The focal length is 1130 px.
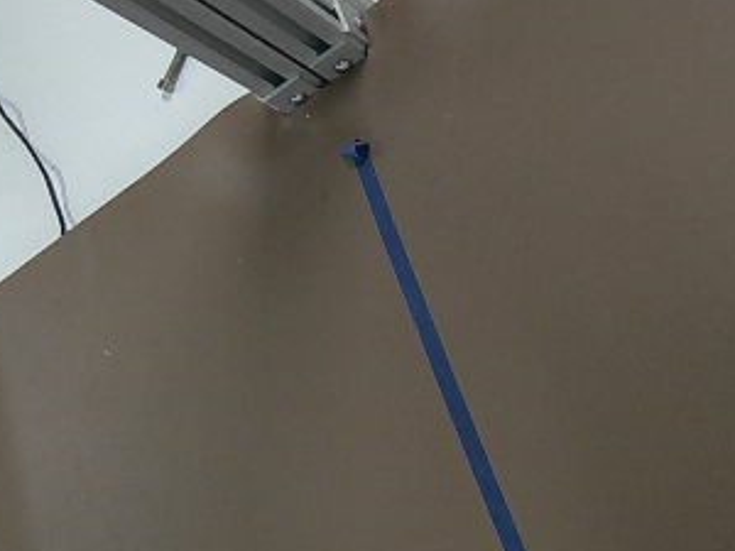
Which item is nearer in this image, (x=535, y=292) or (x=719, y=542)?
(x=719, y=542)

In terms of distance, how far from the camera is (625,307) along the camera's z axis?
523mm

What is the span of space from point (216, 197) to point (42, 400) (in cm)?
17.5

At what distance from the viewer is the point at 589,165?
550 millimetres

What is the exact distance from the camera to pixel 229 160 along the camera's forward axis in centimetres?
68.3

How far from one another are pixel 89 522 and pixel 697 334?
38.1cm

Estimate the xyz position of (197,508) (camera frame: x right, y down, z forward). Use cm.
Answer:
(-9.5, 13.0, 63.9)

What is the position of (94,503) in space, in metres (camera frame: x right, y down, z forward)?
(-0.162, 0.136, 0.683)

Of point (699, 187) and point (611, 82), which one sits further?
point (611, 82)

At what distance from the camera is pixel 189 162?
700 mm

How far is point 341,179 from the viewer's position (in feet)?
2.08

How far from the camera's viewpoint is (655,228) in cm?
52.3

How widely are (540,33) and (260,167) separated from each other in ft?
0.60

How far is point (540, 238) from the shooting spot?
556mm

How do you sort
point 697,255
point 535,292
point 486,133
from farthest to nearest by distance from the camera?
point 486,133 > point 535,292 > point 697,255

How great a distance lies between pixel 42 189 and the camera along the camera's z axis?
935 mm

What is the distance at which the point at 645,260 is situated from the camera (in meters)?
0.52

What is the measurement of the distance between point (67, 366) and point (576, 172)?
35.3 cm

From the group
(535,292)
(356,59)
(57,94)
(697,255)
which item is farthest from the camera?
(57,94)

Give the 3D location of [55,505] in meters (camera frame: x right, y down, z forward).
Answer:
(-0.189, 0.140, 0.701)

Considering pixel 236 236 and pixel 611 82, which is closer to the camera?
pixel 611 82

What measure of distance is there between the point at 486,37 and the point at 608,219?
0.13m

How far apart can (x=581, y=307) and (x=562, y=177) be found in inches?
2.66
